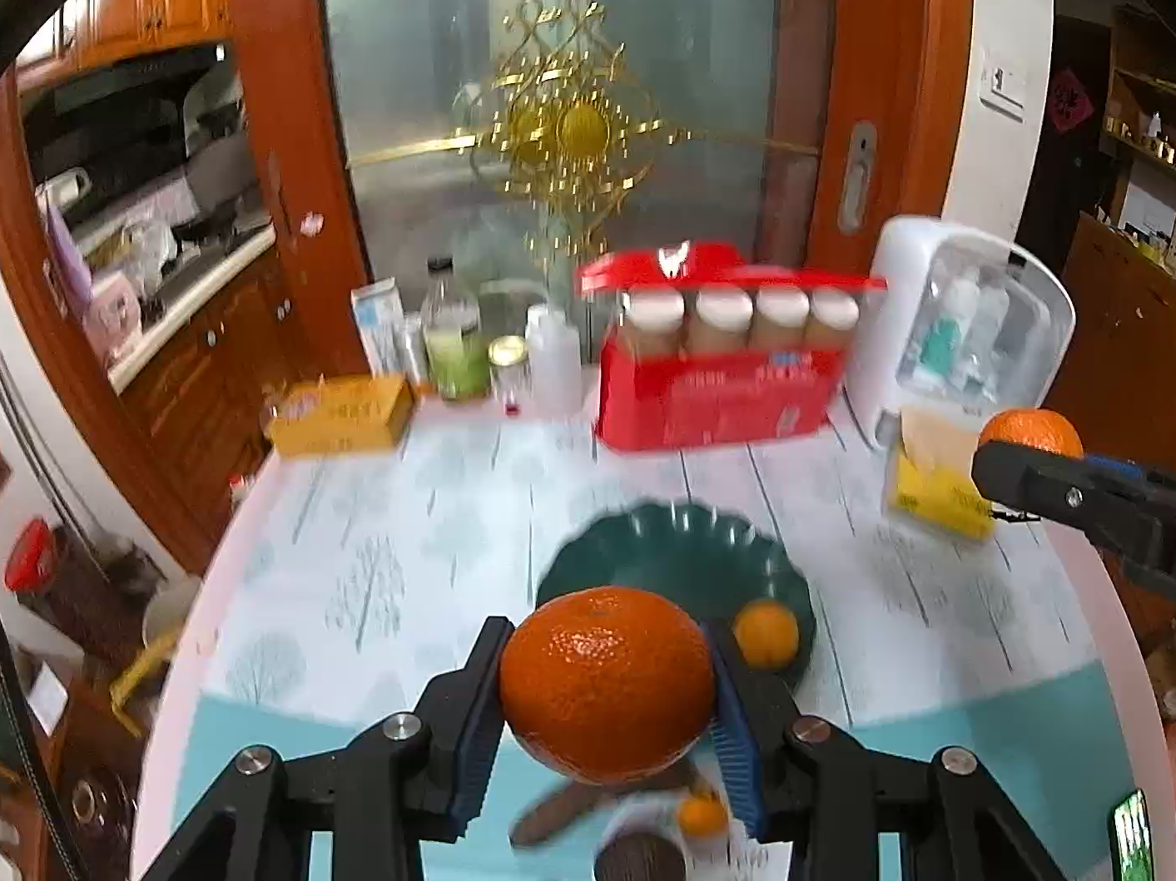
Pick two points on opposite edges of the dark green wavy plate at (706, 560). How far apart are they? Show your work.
Real size ≈ 23.2 cm
Opposite edges: (571, 539), (813, 615)
Size in pixels = √((813 − 571)² + (615 − 539)²) = 254 px
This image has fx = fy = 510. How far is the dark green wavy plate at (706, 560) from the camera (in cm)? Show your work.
Distance = focal length × real size / size in pixels = 510 × 23.2 / 254 = 46.6 cm
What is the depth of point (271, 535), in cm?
51.1
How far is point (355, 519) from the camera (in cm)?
52.7
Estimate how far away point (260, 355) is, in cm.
143.9
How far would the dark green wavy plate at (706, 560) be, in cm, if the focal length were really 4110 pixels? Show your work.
Distance = focal length × real size / size in pixels = 4110 × 23.2 / 254 = 375.4 cm
